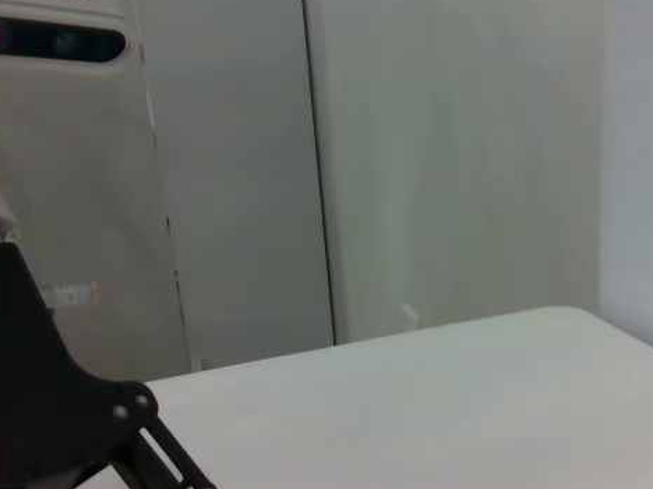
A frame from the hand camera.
Please report the distance between the lens and the spot at pixel 283,422. I need it in mm.
613

Looking at this photo, what's the depth of the spot at pixel 479,442 (mm)?
570

How far would I have to move to get from the spot at pixel 229,96 to the spot at pixel 388,325 in a straight line (mm)?
802

distance from camera to the spot at pixel 229,96 (mm)?
2406

Please tell me the depth of the spot at pixel 391,112 as seen from the camera. I need it in mm.
1873

Report the depth value at the spot at pixel 639,75. I need it in mm.
687

How much further from the camera does the spot at pixel 388,325 appear to be than the spot at pixel 546,357 (mm)?
1453

